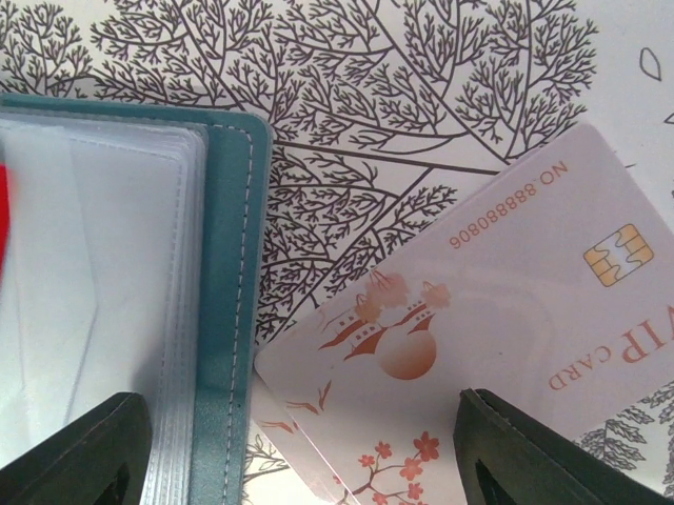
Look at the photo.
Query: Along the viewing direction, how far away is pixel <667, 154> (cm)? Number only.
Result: 9.5
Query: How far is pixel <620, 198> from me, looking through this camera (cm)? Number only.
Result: 9.6
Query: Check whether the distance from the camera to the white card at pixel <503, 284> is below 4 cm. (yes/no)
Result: no
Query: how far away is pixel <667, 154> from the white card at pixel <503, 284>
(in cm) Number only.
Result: 4.1
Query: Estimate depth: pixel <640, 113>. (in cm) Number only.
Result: 9.5
